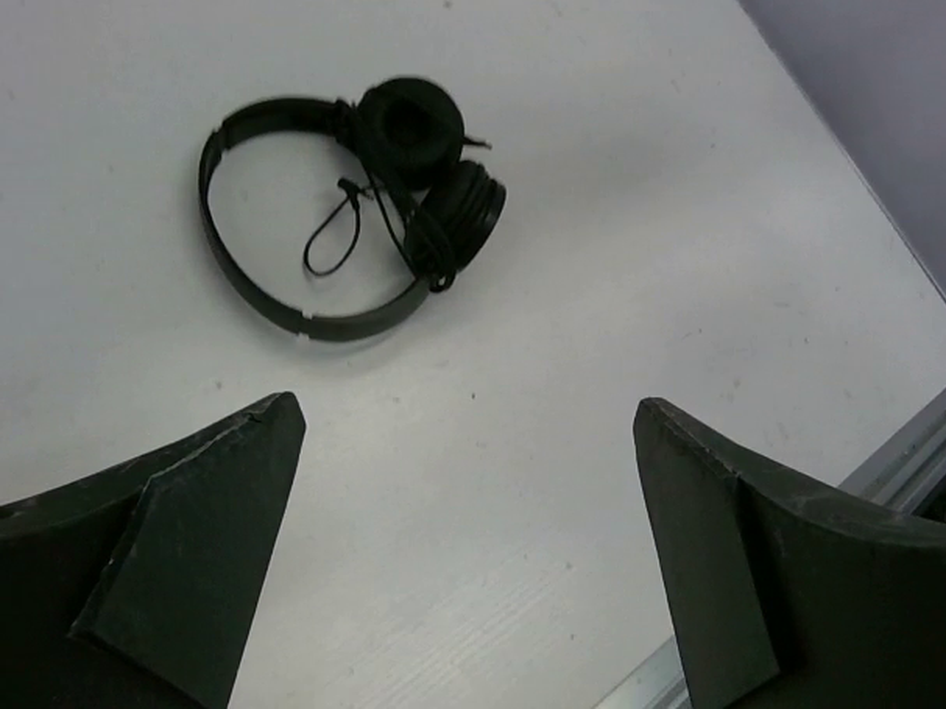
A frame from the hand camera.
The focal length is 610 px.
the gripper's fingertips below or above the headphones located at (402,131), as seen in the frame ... below
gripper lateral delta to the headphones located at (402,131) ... left 47 mm
